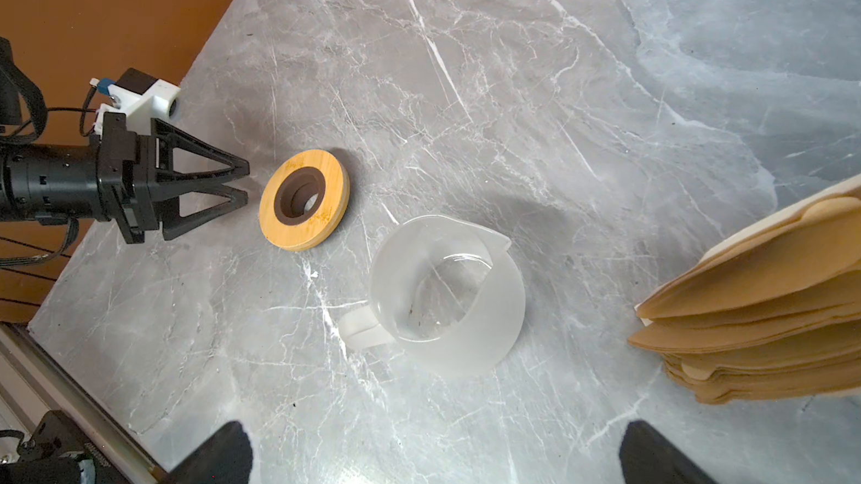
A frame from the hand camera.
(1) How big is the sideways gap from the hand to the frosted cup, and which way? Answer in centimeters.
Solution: right: 0.9
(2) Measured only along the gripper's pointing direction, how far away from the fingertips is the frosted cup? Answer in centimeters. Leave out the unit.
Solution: 19.2
